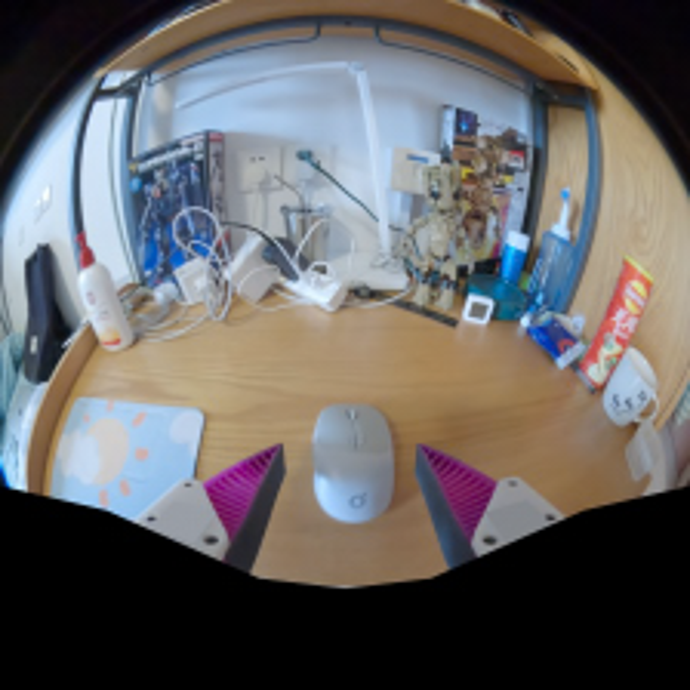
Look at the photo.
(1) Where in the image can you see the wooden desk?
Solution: x=463, y=386
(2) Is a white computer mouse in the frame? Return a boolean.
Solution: True
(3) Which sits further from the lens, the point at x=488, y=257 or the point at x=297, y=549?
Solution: point at x=488, y=257
